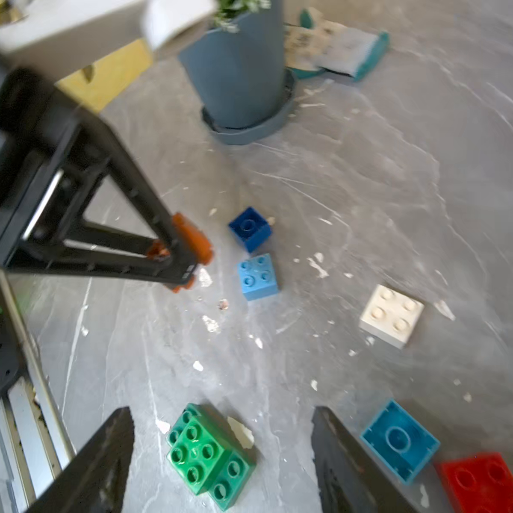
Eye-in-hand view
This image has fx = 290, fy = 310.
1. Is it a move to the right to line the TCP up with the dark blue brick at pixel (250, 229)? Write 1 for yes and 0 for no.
1
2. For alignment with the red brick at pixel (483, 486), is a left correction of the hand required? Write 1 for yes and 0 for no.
0
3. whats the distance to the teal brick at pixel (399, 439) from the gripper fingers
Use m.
About 0.150 m from the teal brick at pixel (399, 439).
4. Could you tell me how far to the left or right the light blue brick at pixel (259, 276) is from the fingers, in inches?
It comes to 1.4 in to the right.
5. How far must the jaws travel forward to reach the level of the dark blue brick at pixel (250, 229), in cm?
20.2 cm.
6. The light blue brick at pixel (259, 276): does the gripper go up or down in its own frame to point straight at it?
To aim directly at the light blue brick at pixel (259, 276), the end effector must shift, in its own frame, down.
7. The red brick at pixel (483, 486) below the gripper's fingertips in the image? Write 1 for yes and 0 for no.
1.
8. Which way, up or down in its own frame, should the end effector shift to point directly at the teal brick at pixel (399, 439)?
To aim directly at the teal brick at pixel (399, 439), the end effector must shift, in its own frame, down.
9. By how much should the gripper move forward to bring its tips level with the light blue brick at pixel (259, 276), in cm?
I'd say 16.0 cm.
